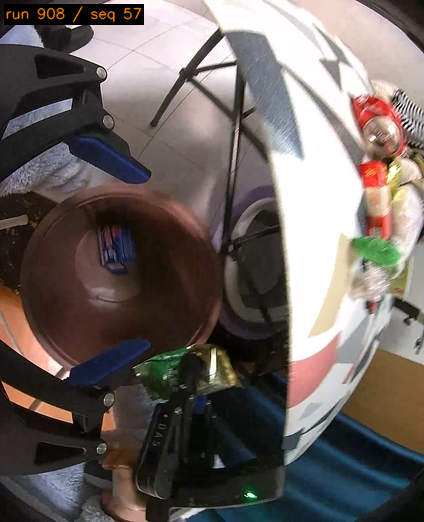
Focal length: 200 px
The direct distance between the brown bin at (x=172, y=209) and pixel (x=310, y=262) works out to 161 millimetres.
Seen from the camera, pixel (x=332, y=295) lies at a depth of 138 millimetres.
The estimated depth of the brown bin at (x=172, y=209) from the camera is 224 millimetres.
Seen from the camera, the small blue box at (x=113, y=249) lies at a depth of 404 millimetres.
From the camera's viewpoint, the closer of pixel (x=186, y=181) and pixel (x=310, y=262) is pixel (x=310, y=262).
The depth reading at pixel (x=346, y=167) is 130 millimetres.
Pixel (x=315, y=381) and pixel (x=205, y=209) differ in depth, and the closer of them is pixel (x=315, y=381).
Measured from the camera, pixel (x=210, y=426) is 164 millimetres away.
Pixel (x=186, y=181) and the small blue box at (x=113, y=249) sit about 304 millimetres from each other.
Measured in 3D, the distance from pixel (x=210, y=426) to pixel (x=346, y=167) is 290 millimetres.
